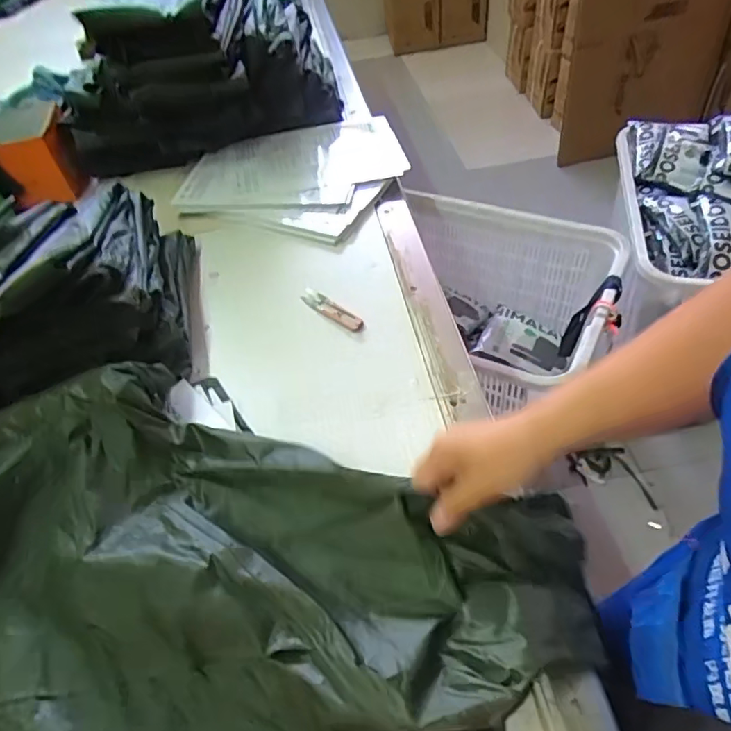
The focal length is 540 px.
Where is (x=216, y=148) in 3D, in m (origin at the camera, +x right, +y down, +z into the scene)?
(-0.255, -0.372, 0.922)

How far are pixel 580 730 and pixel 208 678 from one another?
26.8cm

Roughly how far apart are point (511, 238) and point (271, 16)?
98.6cm

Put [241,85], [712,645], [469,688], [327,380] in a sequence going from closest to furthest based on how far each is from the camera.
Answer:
1. [712,645]
2. [469,688]
3. [327,380]
4. [241,85]

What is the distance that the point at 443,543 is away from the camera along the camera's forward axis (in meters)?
0.436

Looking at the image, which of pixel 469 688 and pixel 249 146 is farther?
pixel 249 146

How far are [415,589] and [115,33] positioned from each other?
81.6cm

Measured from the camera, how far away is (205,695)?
388mm

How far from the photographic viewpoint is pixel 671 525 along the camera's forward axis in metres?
1.312

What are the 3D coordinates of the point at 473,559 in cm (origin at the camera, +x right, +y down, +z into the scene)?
(8.5, 15.4, 43.0)

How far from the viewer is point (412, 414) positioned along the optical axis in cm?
56.2

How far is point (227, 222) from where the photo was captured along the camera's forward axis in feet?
2.646

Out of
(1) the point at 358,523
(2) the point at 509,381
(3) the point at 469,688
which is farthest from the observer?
(2) the point at 509,381

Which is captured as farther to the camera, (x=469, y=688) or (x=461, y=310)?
(x=461, y=310)

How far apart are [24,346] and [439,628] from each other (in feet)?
1.551

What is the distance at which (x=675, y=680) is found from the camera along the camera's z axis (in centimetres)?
33.5

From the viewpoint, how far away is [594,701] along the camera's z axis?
39.1 cm

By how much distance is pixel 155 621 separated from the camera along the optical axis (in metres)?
0.401

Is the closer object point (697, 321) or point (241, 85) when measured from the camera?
point (697, 321)

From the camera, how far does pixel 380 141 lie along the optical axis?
1.091 m

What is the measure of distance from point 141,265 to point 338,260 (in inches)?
10.11

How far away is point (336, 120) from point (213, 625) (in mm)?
914

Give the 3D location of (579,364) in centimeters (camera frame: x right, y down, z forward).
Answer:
(46.7, -0.3, 118.2)
